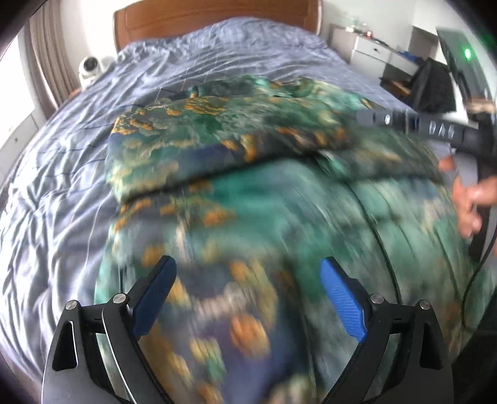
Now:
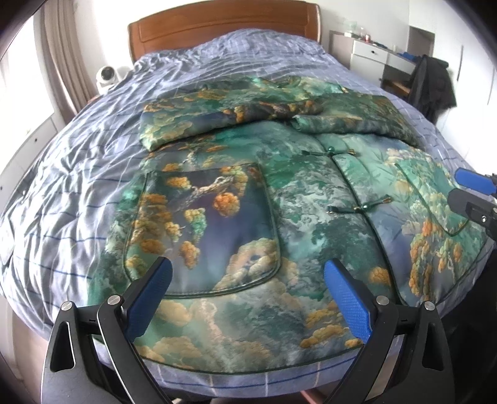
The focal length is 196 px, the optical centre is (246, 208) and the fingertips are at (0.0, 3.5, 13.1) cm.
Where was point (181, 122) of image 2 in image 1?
[162, 162]
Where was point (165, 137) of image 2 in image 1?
[140, 186]
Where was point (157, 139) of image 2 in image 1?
[129, 190]
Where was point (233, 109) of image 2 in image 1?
[240, 140]
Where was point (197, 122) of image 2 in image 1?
[186, 164]
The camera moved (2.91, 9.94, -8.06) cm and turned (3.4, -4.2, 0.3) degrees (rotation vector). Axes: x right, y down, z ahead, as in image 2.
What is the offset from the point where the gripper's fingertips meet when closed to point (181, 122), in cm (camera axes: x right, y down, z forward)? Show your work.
Match in image 1: (162, 162)
Lens distortion: too large to triangulate
Depth ≈ 28.0 cm
Right of the camera ≈ -10.5 cm
Down from the camera ≈ -13.8 cm
Offset = (right, down, depth) − fingertips = (-10.5, -13.8, 28.0) − (0.0, 3.5, 13.1) = (-10.5, -17.3, 14.9) cm
Between the fingers? no
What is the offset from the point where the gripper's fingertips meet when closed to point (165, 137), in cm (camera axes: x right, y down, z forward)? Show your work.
Match in image 1: (140, 186)
Lens distortion: too large to triangulate
Depth ≈ 27.0 cm
Right of the camera ≈ -12.5 cm
Down from the camera ≈ -11.0 cm
Offset = (right, down, depth) − fingertips = (-12.5, -11.0, 27.0) − (0.0, 3.5, 13.1) = (-12.5, -14.5, 13.9) cm
Between the fingers? no
